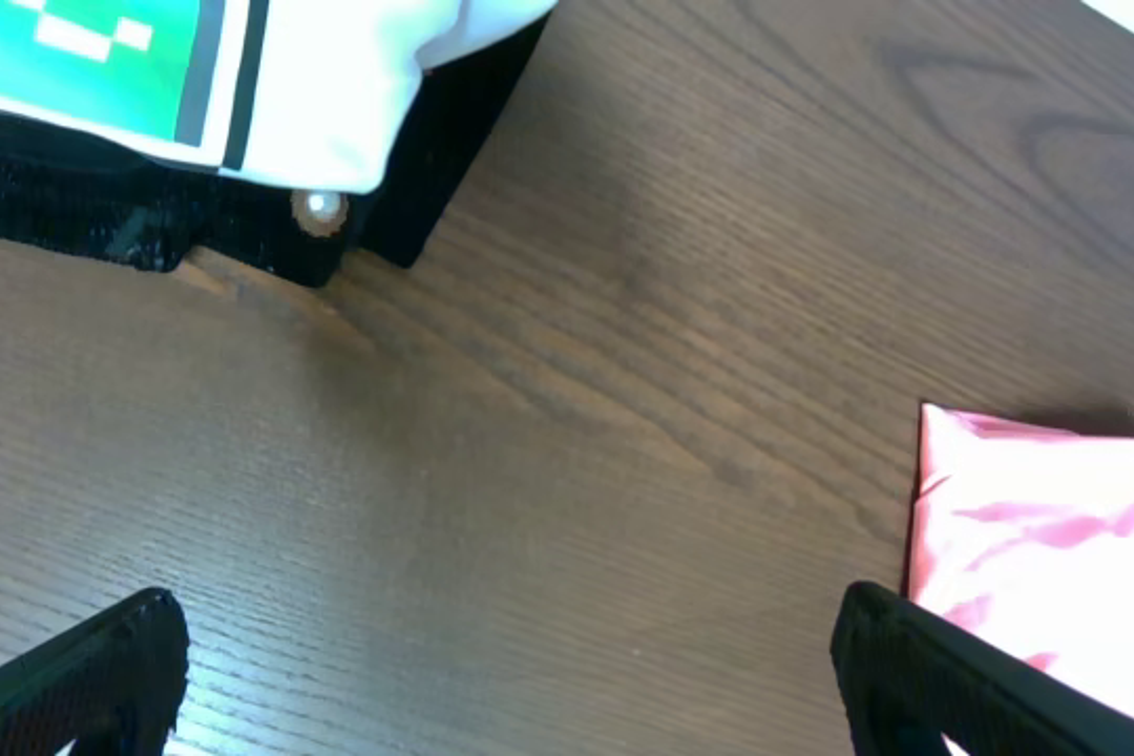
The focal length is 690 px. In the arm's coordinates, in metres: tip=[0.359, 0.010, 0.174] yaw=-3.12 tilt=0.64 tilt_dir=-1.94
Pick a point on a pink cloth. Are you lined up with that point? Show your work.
Pink cloth: at (1040, 505)
Where the gripper would land if it went straight down: (367, 522)
Error right in the picture: about 0.335 m
Error up in the picture: about 0.005 m
Picture right, in the arm's axes = (cos(yaw), sin(yaw)) = (cos(-3.12), sin(-3.12)) = (-1.000, -0.022)
Picture up, in the arm's axes = (-sin(yaw), cos(yaw)) = (0.022, -1.000)
Move = error right * picture right + error up * picture up = 0.335 * (-1.000, -0.022) + 0.005 * (0.022, -1.000) = (-0.335, -0.012) m
Target = tip + move = (0.359, 0.010) + (-0.335, -0.012) = (0.024, -0.002) m
Length of the move = sqrt((-0.335)^2 + (-0.012)^2) = 0.335 m
Lined up (within 0.02 m)? 0.335 >= 0.02, so no
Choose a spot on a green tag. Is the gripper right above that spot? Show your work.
Green tag: at (87, 59)
Where the gripper would land if it went straight down: (367, 522)
Error right in the picture: about -0.089 m
Error up in the picture: about 0.133 m
Picture right, in the arm's axes = (cos(yaw), sin(yaw)) = (cos(-3.12), sin(-3.12)) = (-1.000, -0.022)
Picture up, in the arm's axes = (-sin(yaw), cos(yaw)) = (0.022, -1.000)
Move = error right * picture right + error up * picture up = -0.089 * (-1.000, -0.022) + 0.133 * (0.022, -1.000) = (0.092, -0.131) m
Target = tip + move = (0.359, 0.010) + (0.092, -0.131) = (0.451, -0.121) m
Length of the move = sqrt(0.092^2 + (-0.131)^2) = 0.160 m
Lined up (within 0.02 m)? 0.160 >= 0.02, so no
